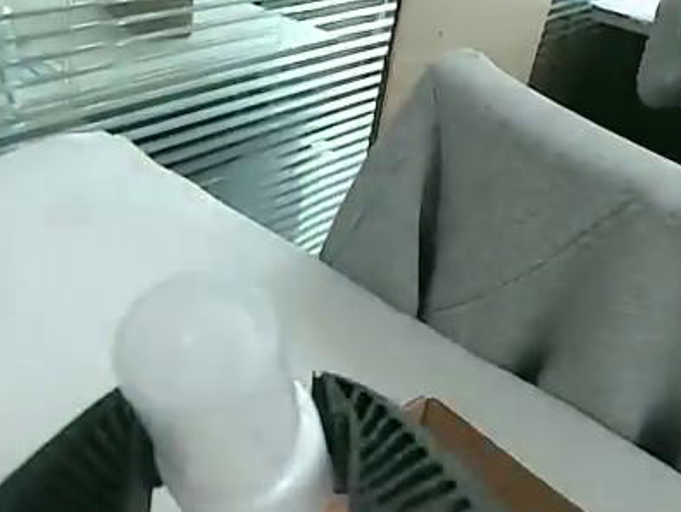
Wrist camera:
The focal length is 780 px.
Operator: What depth would a depth sensor at the camera report for the point at column 637, row 443?
Robot: 20.9 inches
Operator: How far are the point at column 354, row 59 and the point at column 140, row 271 from each other?
Robot: 24.2 inches
Operator: Next: the point at column 490, row 87 or the point at column 47, row 23, which is closer to the camera?
Robot: The point at column 490, row 87
Operator: From this vantage point, how far off is the point at column 140, row 271?
Robot: 23.7 inches
Operator: How far away does the point at column 354, row 59 sit from the point where this was shot?
Robot: 43.8 inches
Operator: How far off is the point at column 490, row 87 from the point at column 637, row 443?
Robot: 10.0 inches
